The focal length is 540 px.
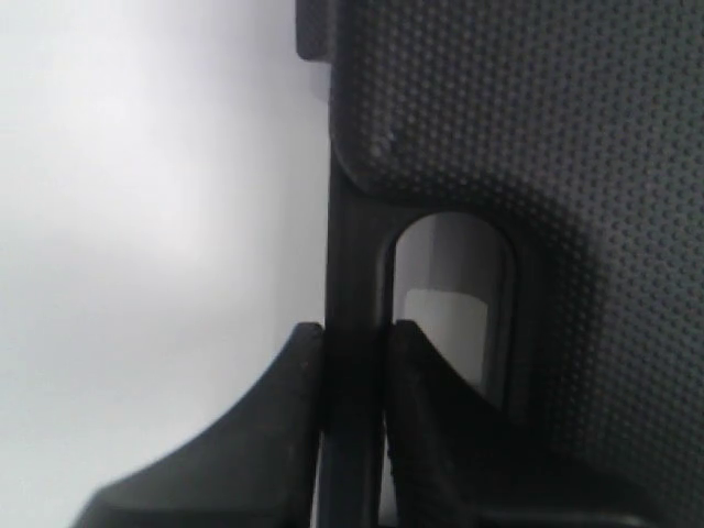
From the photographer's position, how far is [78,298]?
0.17 m

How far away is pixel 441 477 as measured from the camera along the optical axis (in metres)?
0.06

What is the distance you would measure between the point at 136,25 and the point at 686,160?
0.14m

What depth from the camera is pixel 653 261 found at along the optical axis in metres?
0.10

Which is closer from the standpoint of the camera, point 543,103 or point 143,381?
point 543,103

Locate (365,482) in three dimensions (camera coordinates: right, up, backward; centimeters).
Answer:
(0.3, -5.3, -12.0)

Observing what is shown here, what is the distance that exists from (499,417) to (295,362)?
0.04m

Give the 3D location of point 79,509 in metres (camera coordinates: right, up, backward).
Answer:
(-0.092, -0.092, -0.185)

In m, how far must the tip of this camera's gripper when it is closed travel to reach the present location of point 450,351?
0.04

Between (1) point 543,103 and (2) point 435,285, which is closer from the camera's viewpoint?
(1) point 543,103

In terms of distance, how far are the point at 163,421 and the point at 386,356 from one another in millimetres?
101

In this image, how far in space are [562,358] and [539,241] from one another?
0.075ft

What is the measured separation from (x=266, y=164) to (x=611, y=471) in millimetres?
109

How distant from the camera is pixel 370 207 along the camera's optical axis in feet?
0.37

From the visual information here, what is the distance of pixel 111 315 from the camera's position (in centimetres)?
16.9

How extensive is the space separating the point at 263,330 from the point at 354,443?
55mm

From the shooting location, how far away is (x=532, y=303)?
106 millimetres

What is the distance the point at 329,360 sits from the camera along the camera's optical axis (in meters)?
0.12

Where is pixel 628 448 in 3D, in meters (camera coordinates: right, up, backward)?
(0.053, -0.040, -0.104)

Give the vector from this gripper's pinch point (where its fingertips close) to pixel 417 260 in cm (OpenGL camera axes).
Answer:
(1.7, 2.6, -3.2)

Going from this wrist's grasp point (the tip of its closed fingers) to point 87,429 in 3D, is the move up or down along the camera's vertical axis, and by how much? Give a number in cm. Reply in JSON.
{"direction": "down", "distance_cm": 3.0}

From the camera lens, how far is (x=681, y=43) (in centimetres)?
9.4

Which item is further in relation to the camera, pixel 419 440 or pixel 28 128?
pixel 28 128

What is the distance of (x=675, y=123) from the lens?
9.7cm

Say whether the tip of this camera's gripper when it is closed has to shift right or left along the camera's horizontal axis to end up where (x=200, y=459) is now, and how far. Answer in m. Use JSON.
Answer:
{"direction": "left", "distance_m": 0.020}

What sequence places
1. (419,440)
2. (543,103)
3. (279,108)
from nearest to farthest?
(419,440) → (543,103) → (279,108)

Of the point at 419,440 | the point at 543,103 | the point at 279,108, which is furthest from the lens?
the point at 279,108
